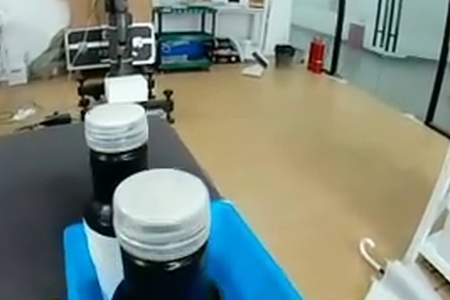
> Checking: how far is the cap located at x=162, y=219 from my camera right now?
5.2 in
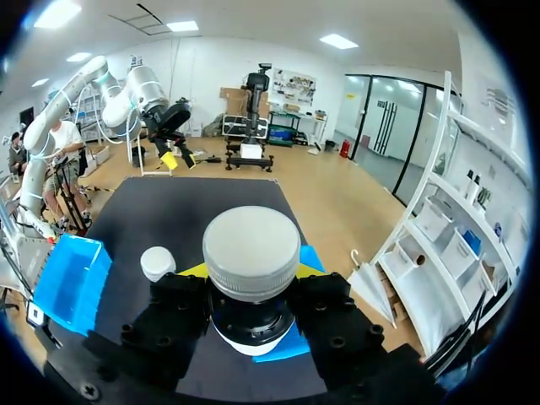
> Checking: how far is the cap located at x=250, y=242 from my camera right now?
2.5 in
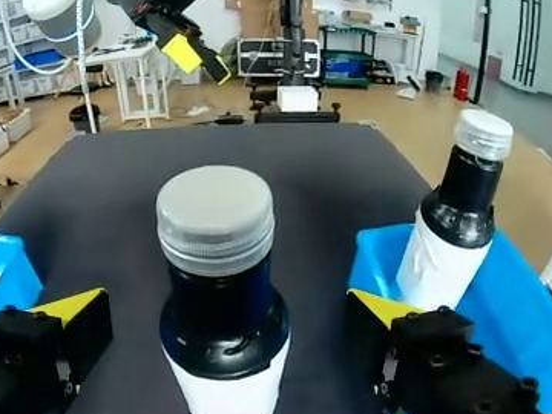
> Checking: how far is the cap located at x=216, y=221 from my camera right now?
3.8 in
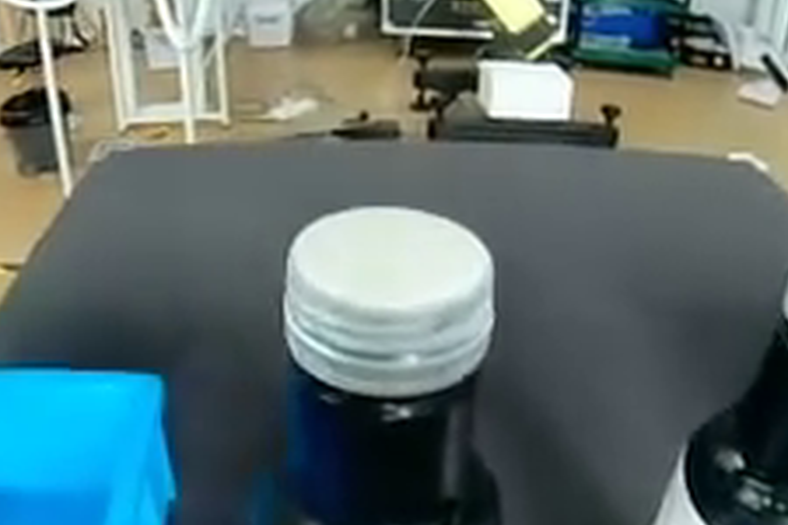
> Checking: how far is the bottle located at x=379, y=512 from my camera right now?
5.8 in
